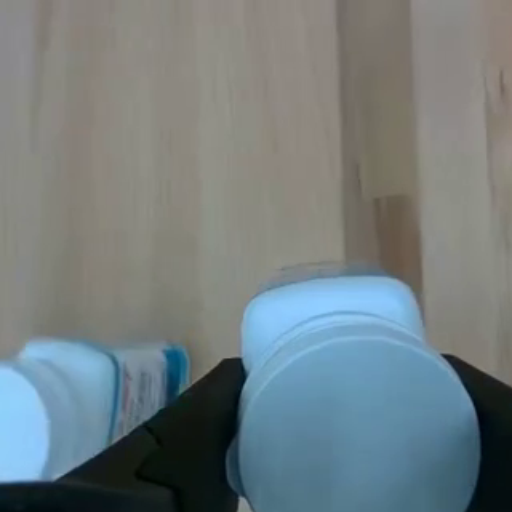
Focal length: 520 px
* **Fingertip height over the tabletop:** 9.3 cm
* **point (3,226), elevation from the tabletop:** 0.0 cm
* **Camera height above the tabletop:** 20.2 cm
